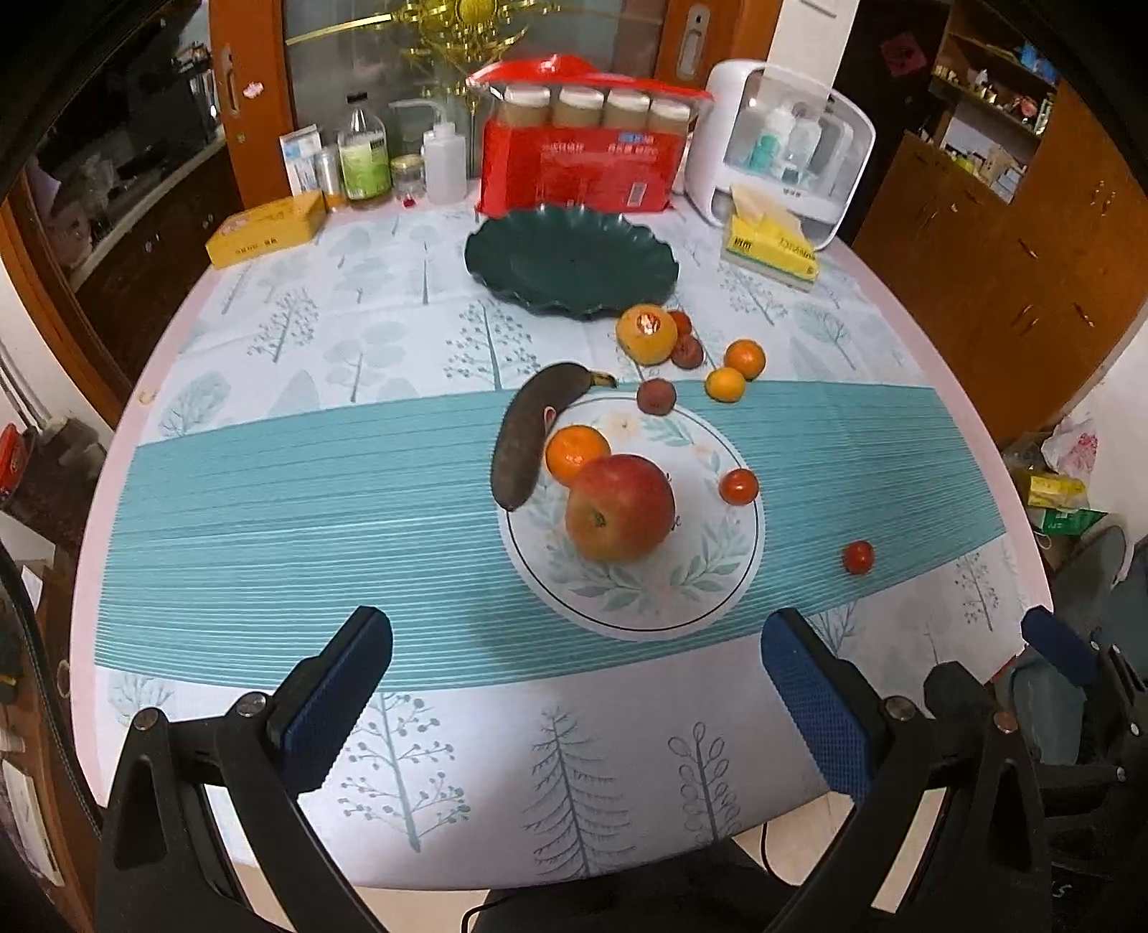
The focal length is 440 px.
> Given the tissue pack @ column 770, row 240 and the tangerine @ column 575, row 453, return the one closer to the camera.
The tangerine.
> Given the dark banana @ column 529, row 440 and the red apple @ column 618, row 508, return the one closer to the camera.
The red apple.
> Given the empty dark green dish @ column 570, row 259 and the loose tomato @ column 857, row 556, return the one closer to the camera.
The loose tomato.
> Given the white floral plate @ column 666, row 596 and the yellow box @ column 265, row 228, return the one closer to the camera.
The white floral plate.
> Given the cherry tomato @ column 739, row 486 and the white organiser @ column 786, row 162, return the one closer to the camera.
The cherry tomato.
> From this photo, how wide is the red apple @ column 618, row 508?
0.067 m.
